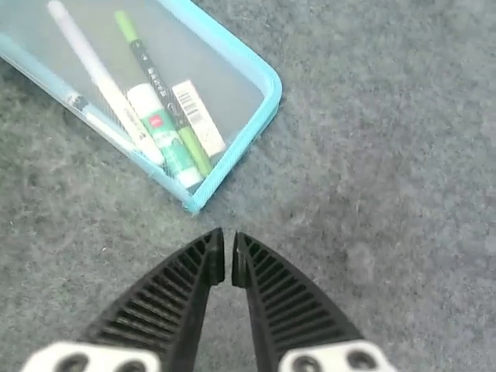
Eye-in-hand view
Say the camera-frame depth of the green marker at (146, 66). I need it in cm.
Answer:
It's roughly 27.3 cm from the lens.
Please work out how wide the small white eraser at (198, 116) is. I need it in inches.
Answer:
0.7 in or so.
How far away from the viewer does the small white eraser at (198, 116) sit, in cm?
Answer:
It's about 27.6 cm away.
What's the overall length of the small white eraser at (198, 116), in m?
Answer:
My estimate is 0.063 m.
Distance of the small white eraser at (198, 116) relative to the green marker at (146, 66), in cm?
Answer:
It's about 5.5 cm.
